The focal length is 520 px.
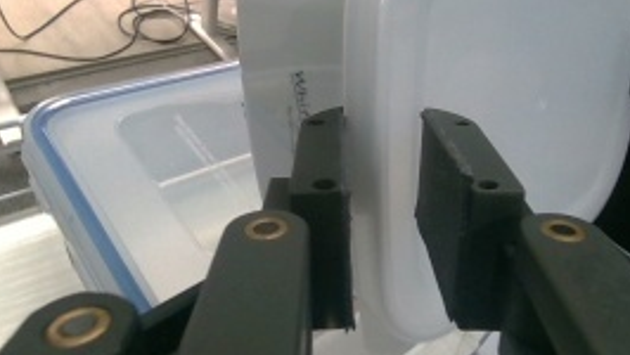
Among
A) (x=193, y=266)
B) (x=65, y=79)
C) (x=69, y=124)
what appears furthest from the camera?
(x=65, y=79)

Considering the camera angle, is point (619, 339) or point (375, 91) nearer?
point (619, 339)

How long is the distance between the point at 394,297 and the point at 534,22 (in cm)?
8.6

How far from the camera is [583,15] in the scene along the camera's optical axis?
15.2cm

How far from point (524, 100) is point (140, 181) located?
13.1 centimetres

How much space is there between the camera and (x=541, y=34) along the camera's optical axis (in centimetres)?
14.5

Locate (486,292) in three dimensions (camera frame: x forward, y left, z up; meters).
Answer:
(0.084, -0.029, -0.019)

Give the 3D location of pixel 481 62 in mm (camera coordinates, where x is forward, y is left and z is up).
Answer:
(134, -45, 31)

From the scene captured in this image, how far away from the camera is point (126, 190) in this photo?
18.0 cm

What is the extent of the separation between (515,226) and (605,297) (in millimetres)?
22

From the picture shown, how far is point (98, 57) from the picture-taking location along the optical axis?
1.749 m

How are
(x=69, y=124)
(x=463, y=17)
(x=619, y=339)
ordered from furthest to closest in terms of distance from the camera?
(x=69, y=124)
(x=463, y=17)
(x=619, y=339)

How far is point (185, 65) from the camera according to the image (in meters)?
1.821

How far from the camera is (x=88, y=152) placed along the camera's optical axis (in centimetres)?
19.0

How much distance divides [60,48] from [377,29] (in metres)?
1.887

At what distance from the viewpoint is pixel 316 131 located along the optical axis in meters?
0.104

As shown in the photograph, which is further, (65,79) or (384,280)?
(65,79)

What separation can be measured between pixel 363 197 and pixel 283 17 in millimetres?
55

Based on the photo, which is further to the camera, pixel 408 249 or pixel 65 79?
pixel 65 79

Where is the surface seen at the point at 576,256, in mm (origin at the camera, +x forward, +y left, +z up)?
(68, -36, -11)

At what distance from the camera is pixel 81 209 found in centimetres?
17.1

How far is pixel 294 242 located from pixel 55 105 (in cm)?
16.7

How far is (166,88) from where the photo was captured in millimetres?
220
